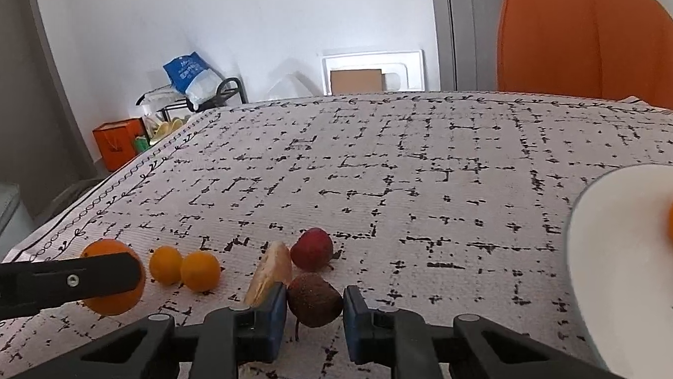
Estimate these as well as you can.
<question>After a quarter turn to the right, which edge would the small yellow fruit at (166, 259) be closer to, the bottom or top?</question>
<answer>top</answer>
<question>Looking at this photo, which side of the pale peeled fruit at (275, 268) holds the small yellow fruit at (166, 259), left or right?</question>
<answer>left</answer>
<question>Suppose the picture is reflected across a vertical line. Would the orange at (200, 266) then sit to the right or left of the red fruit at (313, 250)?</question>
<answer>right</answer>
<question>If this photo were mirrored left-to-right, would the red fruit at (313, 250) appear on the left or right of the orange at (200, 266)?</question>
<answer>left</answer>
